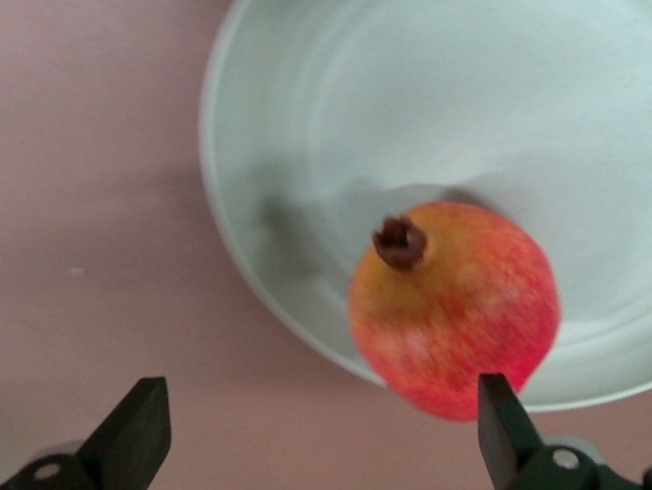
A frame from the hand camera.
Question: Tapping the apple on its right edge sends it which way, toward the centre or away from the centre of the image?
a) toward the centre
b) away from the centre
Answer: a) toward the centre

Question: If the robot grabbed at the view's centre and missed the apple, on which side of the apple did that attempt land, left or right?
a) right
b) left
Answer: b) left

